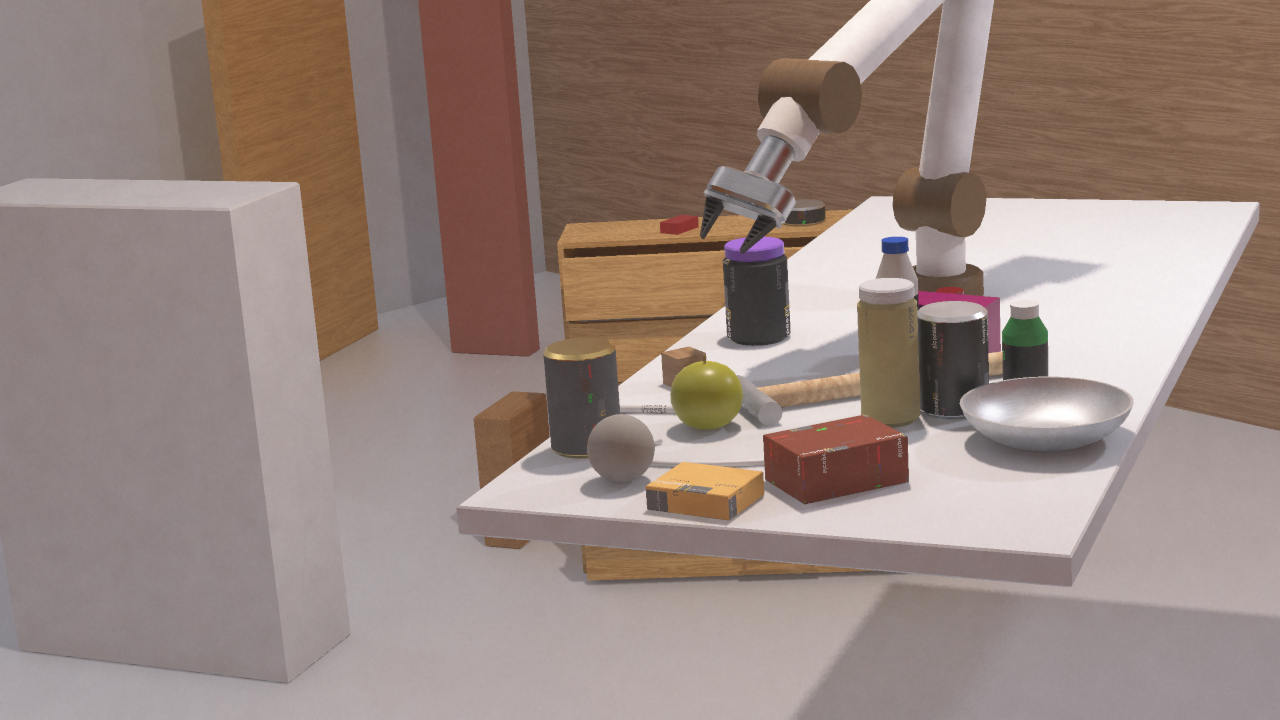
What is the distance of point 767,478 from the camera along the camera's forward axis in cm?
199.5

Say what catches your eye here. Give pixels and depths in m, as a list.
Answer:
- bottle (1024, 342): 2.174 m
- can (579, 391): 2.078 m

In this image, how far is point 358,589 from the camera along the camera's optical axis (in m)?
3.984

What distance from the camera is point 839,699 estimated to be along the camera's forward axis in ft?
11.083

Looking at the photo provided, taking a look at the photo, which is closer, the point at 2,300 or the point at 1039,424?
the point at 1039,424

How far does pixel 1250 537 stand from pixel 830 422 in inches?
85.79

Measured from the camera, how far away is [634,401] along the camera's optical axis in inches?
89.77

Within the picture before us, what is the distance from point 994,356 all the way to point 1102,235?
0.695 m

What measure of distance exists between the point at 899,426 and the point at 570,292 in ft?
5.496

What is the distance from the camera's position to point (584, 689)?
3480 mm

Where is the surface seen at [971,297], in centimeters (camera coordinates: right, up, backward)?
(37.6, 7.1, -233.3)

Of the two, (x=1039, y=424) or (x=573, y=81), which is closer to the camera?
(x=1039, y=424)

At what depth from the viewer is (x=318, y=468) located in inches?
143.23

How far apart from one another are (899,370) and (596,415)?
0.314 m

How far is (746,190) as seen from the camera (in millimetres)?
2279

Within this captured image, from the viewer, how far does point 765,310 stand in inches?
96.34

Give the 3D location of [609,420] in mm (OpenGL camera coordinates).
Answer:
(-30, -59, -2004)

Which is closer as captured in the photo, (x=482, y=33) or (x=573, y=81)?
(x=482, y=33)
